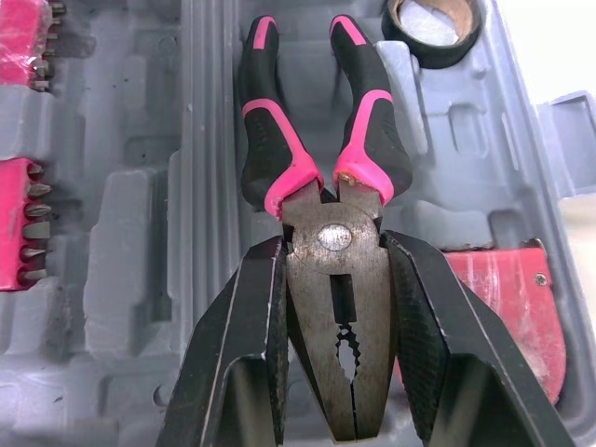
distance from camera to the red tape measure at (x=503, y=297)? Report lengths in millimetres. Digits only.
123

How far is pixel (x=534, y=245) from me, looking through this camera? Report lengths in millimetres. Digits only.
134

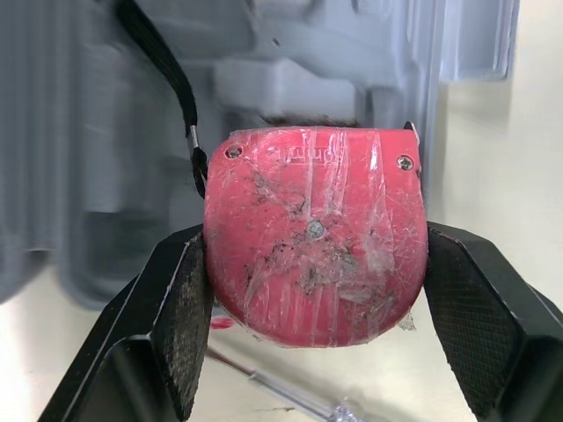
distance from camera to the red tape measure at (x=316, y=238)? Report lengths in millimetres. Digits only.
83

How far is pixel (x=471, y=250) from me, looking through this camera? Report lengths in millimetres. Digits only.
73

